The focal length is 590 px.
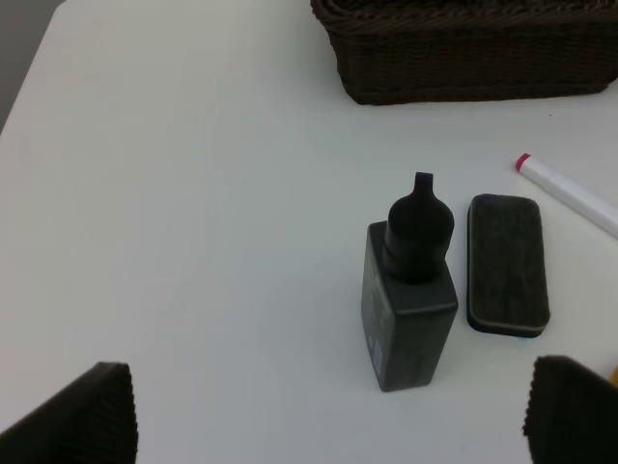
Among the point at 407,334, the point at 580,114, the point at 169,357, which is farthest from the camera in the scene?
the point at 580,114

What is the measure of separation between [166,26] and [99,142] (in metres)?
0.169

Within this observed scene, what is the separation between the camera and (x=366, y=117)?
20.75 inches

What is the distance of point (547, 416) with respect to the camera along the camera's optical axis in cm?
10.9

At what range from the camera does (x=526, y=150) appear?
0.498 metres

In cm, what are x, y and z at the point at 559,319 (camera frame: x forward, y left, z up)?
(40.6, -17.2, -6.1)

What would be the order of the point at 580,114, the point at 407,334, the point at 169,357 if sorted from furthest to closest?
the point at 580,114
the point at 169,357
the point at 407,334

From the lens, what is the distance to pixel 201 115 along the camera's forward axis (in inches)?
20.99

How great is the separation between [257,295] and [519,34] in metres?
0.290

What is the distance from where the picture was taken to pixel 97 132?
0.523m

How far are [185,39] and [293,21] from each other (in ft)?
0.365

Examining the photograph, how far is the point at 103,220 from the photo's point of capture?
467 mm

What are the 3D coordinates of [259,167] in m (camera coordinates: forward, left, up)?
(0.495, 0.041, 0.052)

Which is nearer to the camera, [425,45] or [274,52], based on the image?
[425,45]

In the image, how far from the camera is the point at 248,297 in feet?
1.388

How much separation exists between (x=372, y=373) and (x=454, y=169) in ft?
0.634

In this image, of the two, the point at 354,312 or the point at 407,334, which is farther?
the point at 354,312

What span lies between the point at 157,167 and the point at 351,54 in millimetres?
187

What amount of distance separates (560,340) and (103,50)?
49.1 cm

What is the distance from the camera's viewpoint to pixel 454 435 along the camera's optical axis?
0.362 m

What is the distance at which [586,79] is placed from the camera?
51.5cm

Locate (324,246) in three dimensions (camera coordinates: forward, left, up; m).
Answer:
(0.447, -0.013, -0.013)

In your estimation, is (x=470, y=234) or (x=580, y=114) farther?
(x=580, y=114)
